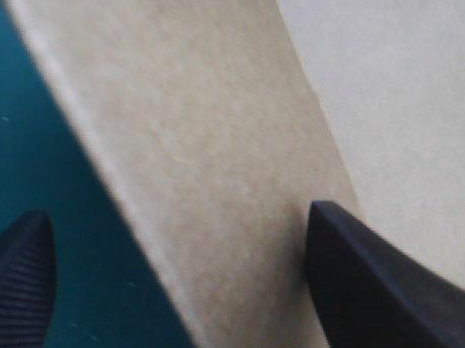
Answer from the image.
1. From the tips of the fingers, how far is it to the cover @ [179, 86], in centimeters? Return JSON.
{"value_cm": 4.5}
